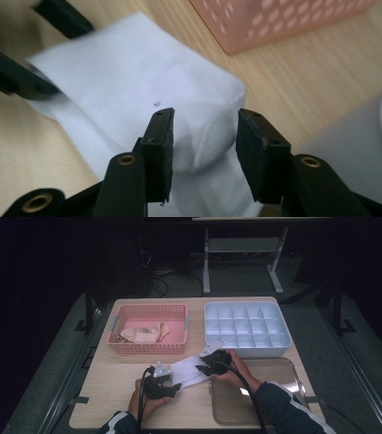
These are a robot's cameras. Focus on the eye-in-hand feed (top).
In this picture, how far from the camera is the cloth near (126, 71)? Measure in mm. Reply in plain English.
The depth is 145 millimetres.
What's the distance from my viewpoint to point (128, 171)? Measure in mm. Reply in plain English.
I'd say 61 millimetres.
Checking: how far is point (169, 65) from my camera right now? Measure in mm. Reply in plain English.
Its depth is about 156 millimetres.
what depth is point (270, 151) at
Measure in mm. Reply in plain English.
The camera is 69 millimetres from point (270, 151).
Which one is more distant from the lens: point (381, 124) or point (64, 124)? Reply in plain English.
Point (64, 124) is the more distant one.
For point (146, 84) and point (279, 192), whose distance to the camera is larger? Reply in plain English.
That's point (146, 84).
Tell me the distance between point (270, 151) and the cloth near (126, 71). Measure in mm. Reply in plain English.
That's roughly 111 millimetres.
